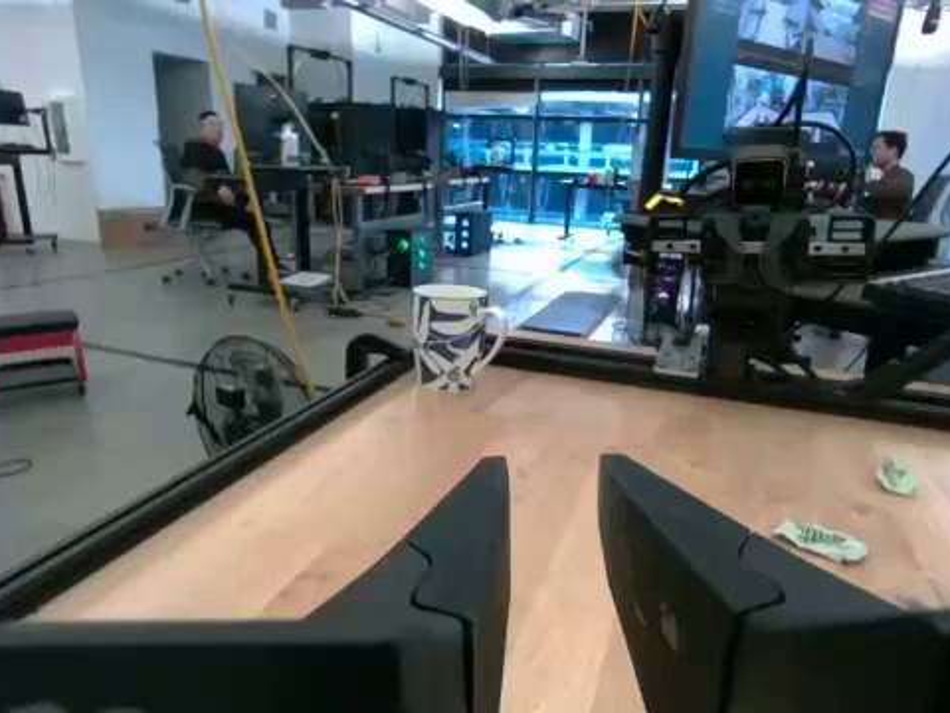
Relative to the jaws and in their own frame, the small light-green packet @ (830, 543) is 0.22 m to the right, 0.21 m down and 0.27 m forward.
